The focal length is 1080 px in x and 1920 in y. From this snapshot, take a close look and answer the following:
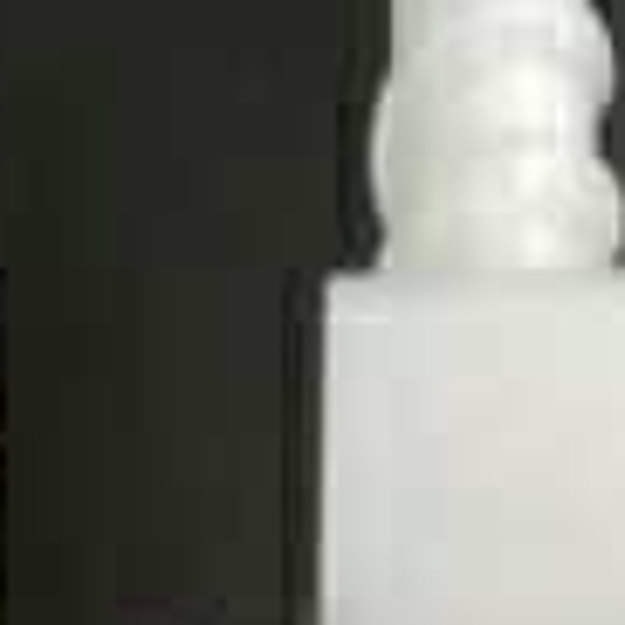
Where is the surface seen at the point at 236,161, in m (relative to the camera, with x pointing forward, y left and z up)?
(0.200, 0.014, 0.016)

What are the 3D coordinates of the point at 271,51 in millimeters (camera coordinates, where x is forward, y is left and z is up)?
(205, 8, 28)

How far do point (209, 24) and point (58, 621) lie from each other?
0.066 meters

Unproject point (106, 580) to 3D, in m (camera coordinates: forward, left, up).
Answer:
(0.182, 0.032, -0.024)

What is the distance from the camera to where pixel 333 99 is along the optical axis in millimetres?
202

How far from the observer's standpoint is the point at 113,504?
0.607 ft

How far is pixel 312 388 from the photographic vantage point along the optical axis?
0.618 feet

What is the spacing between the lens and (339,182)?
0.198 meters

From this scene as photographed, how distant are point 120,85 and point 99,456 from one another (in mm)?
41

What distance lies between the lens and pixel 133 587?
181 mm

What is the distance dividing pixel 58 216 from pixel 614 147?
10.1 cm

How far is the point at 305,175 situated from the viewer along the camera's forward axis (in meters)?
0.199

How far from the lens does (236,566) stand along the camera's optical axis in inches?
7.14

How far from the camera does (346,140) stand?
200mm

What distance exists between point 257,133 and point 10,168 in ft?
0.141

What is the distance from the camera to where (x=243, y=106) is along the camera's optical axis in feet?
0.665
